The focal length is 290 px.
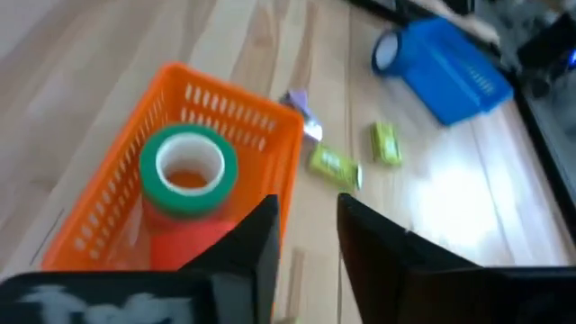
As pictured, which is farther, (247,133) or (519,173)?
(519,173)

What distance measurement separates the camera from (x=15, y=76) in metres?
0.22

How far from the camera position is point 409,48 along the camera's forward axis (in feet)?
1.21

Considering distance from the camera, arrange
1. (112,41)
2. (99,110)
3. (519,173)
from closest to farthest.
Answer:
(99,110), (112,41), (519,173)

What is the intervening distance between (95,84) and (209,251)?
24.1 cm

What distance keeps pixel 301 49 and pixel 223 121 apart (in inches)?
6.96

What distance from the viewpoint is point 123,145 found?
0.568 feet

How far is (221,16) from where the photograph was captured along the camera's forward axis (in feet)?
1.11

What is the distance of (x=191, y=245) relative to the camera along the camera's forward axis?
0.15 m

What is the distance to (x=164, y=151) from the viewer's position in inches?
7.18

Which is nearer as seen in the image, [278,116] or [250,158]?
[278,116]

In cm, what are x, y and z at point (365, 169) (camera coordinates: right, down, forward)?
(8.4, 0.9, 31.2)

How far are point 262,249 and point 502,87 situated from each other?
0.48m

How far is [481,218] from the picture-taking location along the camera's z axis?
1.132 ft

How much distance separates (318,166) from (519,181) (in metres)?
0.33

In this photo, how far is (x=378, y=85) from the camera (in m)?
0.39

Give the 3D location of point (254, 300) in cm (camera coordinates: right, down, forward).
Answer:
(-0.6, 2.7, 5.7)
